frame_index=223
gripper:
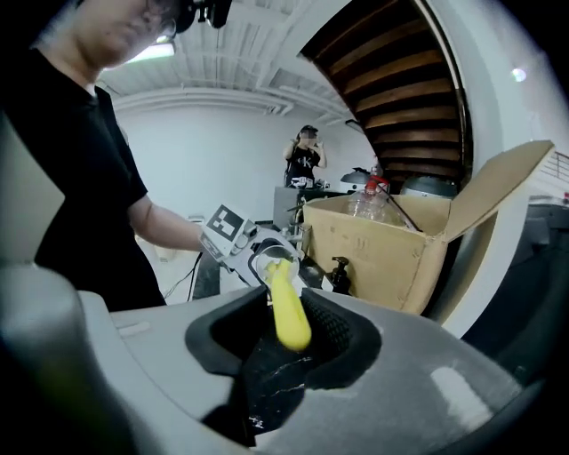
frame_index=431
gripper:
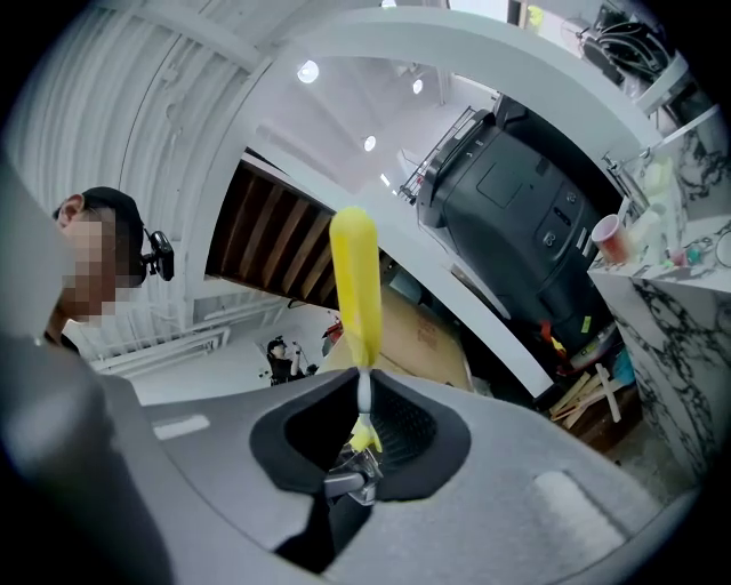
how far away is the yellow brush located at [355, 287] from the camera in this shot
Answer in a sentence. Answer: The photo places the yellow brush located at [355, 287] at a depth of 0.10 m.
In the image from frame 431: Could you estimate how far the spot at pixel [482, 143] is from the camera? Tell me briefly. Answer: The spot at pixel [482, 143] sits 0.47 m from the camera.
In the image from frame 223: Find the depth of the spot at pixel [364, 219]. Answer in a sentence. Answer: The spot at pixel [364, 219] lies at roughly 0.31 m from the camera.
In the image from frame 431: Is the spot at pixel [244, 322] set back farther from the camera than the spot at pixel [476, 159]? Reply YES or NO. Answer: YES.
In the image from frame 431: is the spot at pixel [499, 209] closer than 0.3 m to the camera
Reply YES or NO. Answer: NO.
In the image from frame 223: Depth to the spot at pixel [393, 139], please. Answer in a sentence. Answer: The scene depth at the spot at pixel [393, 139] is 1.31 m.
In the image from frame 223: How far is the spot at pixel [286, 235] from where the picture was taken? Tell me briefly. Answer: The spot at pixel [286, 235] sits 0.69 m from the camera.
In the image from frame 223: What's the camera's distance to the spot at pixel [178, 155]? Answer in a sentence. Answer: Relative to the camera, the spot at pixel [178, 155] sits at a depth of 1.77 m.
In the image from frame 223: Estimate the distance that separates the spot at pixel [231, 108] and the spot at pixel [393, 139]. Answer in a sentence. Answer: The 3D distance between the spot at pixel [231, 108] and the spot at pixel [393, 139] comes to 2.59 m.
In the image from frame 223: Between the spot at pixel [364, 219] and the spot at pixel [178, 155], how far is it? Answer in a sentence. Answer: The straight-line distance between the spot at pixel [178, 155] and the spot at pixel [364, 219] is 2.70 m.
